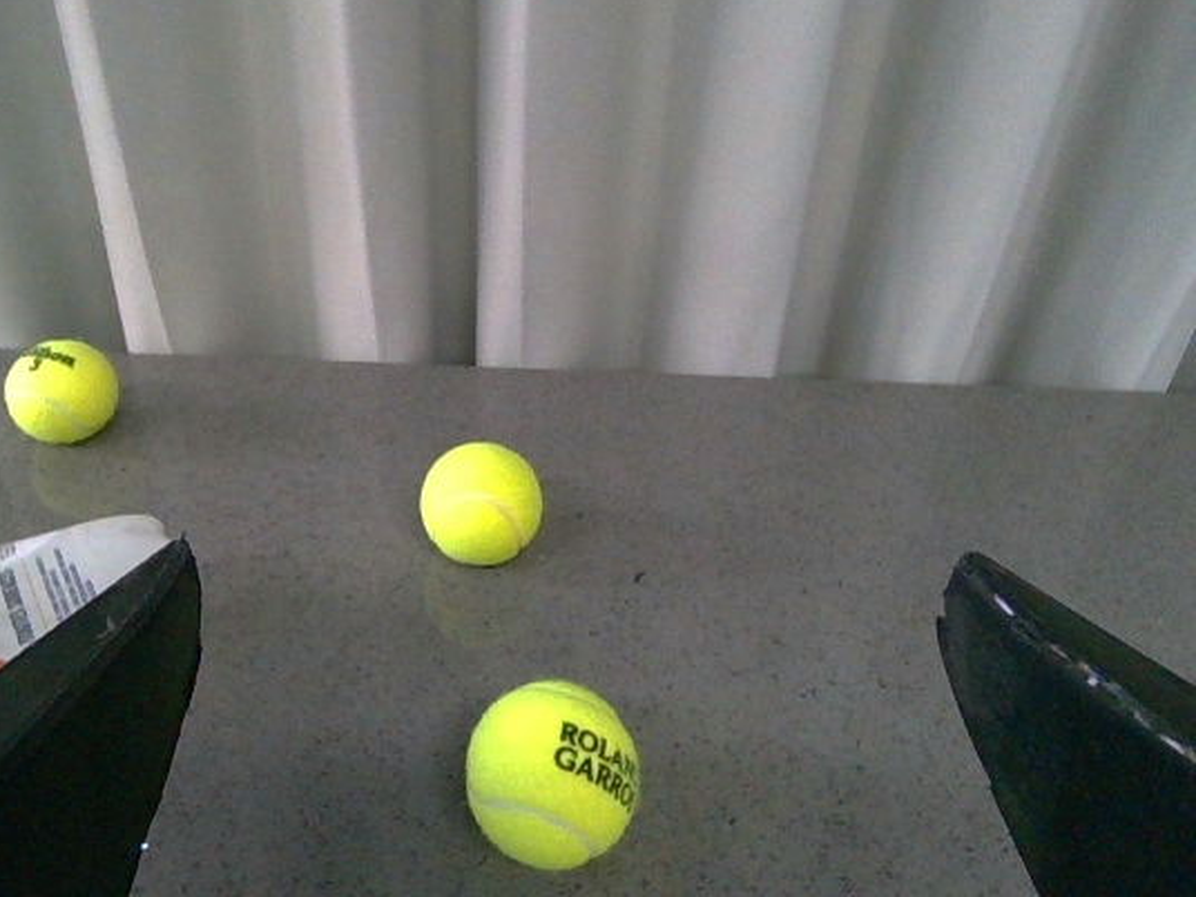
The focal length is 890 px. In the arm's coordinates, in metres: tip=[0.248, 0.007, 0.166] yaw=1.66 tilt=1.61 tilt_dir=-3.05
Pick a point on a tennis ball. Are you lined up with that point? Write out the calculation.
Tennis ball: at (550, 770)
Where the gripper would land if it went straight down: below the picture
Error right in the picture ≈ 0.011 m
Error up in the picture ≈ 0.142 m
Picture right, in the arm's axes = (cos(yaw), sin(yaw)) = (cos(1.66), sin(1.66)) = (-0.089, 0.996)
Picture up, in the arm's axes = (-sin(yaw), cos(yaw)) = (-0.996, -0.089)
Move = error right × picture right + error up × picture up = 0.011 × (-0.089, 0.996) + 0.142 × (-0.996, -0.089) = (-0.142, -0.002) m
New position = tip + move = (0.248, 0.007) + (-0.142, -0.002) = (0.106, 0.005) m
Distance to move = √((-0.142)² + (-0.002)²) = 0.142 m
Lined up (within 0.02 m)? 0.142 ≥ 0.02, so no
